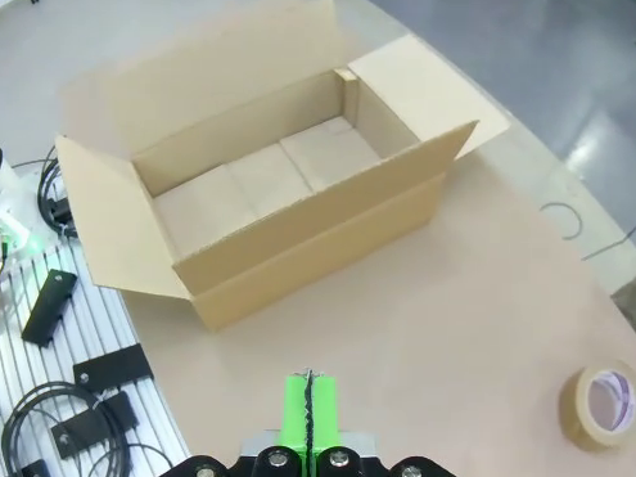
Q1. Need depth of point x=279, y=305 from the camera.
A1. 0.596 m

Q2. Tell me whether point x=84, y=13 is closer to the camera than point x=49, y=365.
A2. no

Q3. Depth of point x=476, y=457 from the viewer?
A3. 0.488 m

